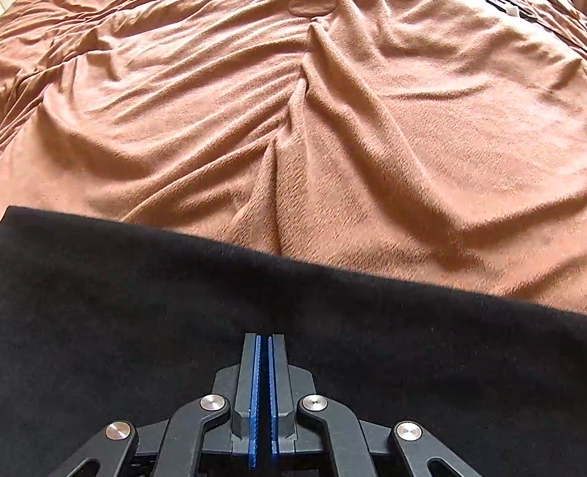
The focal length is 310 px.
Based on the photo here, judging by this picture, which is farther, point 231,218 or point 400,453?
point 231,218

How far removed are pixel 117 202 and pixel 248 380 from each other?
0.151 metres

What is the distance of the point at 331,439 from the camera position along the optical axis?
66 millimetres

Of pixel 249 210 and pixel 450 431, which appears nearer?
pixel 450 431

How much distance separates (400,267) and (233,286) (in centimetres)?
7.6

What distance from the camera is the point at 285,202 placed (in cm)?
16.1

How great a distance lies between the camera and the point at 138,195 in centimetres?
18.3

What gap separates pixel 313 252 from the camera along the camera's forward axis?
0.148 metres

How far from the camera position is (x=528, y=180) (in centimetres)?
14.9

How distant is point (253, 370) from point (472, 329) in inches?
3.64

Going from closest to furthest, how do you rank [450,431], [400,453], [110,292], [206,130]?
[400,453] < [450,431] < [110,292] < [206,130]

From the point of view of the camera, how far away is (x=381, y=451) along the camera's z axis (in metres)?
0.066

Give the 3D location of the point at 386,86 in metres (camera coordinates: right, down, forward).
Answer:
(0.066, -0.107, 0.200)

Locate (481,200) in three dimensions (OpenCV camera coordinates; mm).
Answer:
(99, -22, 147)

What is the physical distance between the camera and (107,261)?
15.2 cm

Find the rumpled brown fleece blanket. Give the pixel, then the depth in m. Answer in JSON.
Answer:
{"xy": [319, 129], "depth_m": 0.186}

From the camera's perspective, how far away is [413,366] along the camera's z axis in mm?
117

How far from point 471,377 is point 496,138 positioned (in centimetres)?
14.4
